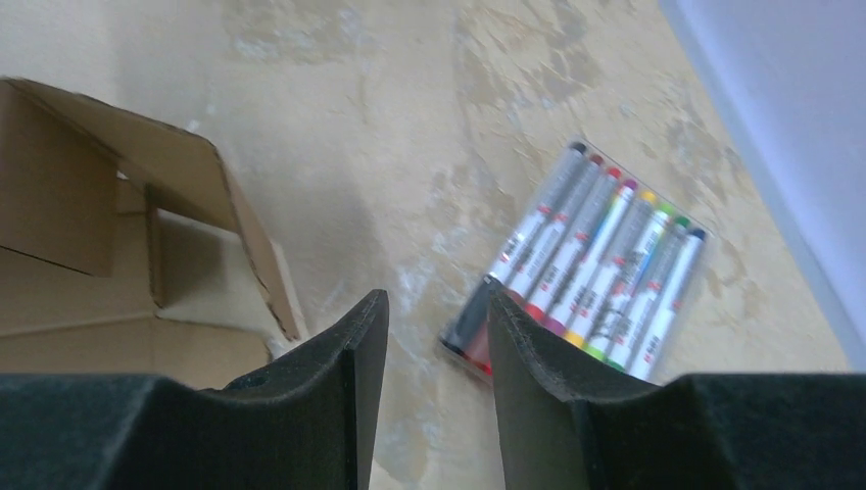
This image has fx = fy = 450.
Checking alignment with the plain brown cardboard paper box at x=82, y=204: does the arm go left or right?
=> Left.
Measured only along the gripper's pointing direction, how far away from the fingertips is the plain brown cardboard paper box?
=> 0.018 metres.
